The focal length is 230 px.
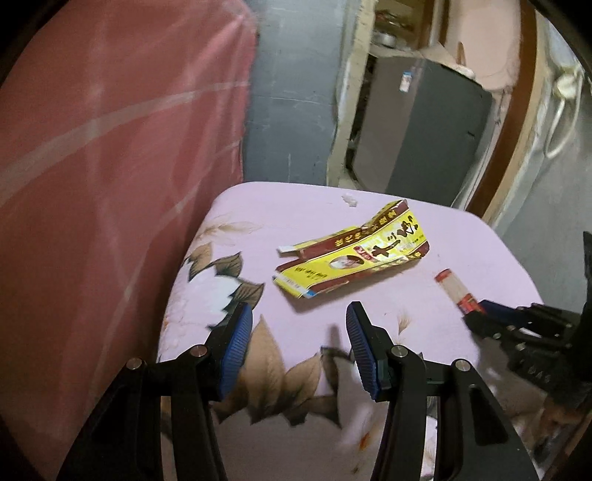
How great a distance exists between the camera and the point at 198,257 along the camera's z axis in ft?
0.555

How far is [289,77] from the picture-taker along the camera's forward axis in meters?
0.393

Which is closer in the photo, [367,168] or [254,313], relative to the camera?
[254,313]

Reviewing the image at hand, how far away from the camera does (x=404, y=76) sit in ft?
2.302

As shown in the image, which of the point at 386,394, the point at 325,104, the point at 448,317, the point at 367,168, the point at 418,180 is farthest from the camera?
the point at 367,168

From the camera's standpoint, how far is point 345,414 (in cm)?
10.0

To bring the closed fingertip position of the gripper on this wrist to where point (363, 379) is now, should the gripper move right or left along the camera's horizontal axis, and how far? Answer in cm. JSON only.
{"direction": "right", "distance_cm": 2.7}

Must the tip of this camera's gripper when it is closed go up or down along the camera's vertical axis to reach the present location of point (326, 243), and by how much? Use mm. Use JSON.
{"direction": "up", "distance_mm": 40}

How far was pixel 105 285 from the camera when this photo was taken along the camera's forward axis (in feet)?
0.244

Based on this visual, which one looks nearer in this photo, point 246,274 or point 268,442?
point 268,442

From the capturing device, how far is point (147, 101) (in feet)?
0.262

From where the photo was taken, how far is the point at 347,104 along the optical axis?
444mm

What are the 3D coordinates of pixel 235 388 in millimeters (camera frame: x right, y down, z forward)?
(-34, 76, 104)

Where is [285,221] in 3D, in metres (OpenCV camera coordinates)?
(-0.012, -0.027, 0.221)

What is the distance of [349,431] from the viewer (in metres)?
0.091

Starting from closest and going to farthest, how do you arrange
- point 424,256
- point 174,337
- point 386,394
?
point 386,394 < point 174,337 < point 424,256

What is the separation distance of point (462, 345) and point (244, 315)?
168mm

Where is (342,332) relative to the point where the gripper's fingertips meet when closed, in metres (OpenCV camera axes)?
(0.030, 0.020, 0.011)

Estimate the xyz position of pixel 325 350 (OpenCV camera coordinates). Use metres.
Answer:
(0.018, 0.063, 0.131)

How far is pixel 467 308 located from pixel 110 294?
0.262 metres

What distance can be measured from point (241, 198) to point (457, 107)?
42.56 inches

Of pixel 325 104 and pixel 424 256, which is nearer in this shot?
pixel 424 256

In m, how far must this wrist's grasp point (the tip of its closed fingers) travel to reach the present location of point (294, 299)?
0.025

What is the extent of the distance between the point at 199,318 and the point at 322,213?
6.39 inches

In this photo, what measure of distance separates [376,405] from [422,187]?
1.133 metres

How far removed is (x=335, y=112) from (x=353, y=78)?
0.099m

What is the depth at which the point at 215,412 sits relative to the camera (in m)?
0.091
